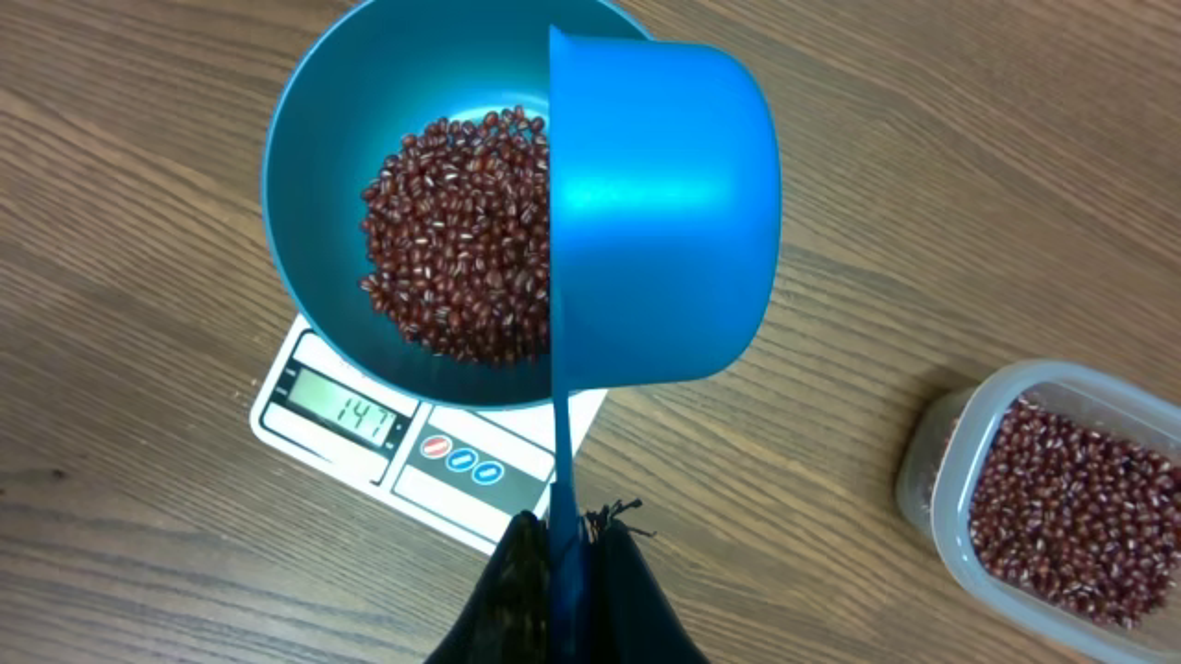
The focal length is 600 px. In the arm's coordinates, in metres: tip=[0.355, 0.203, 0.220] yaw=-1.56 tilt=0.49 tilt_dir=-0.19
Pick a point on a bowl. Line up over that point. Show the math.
Bowl: pixel (412, 63)
Where the gripper would land: (544, 418)
Offset right in the image ≈ -0.060 m
Offset up in the image ≈ 0.156 m
Image right, in the arm's axes = (cos(yaw), sin(yaw)) = (cos(-1.56), sin(-1.56)) = (0.011, -1.000)
Image up, in the arm's axes = (-sin(yaw), cos(yaw)) = (1.000, 0.011)
Move = offset right × image right + offset up × image up = -0.060 × (0.011, -1.000) + 0.156 × (1.000, 0.011) = (0.155, 0.062) m
New position = tip + move = (0.355, 0.203) + (0.155, 0.062) = (0.510, 0.265) m
Distance to move = √(0.155² + 0.062²) = 0.167 m
Lined up already (within 0.02 m)? 0.167 ≥ 0.02, so no
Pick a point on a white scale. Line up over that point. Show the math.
White scale: pixel (453, 463)
Where the gripper would land: (544, 418)
Offset right in the image ≈ -0.045 m
Offset up in the image ≈ -0.024 m
Image right, in the arm's axes = (cos(yaw), sin(yaw)) = (cos(-1.56), sin(-1.56)) = (0.011, -1.000)
Image up, in the arm's axes = (-sin(yaw), cos(yaw)) = (1.000, 0.011)
Move = offset right × image right + offset up × image up = -0.045 × (0.011, -1.000) + (-0.024) × (1.000, 0.011) = (-0.024, 0.045) m
New position = tip + move = (0.355, 0.203) + (-0.024, 0.045) = (0.331, 0.248) m
Distance to move = √((-0.024)² + 0.045²) = 0.051 m
Lined up already (within 0.02 m)? 0.051 ≥ 0.02, so no
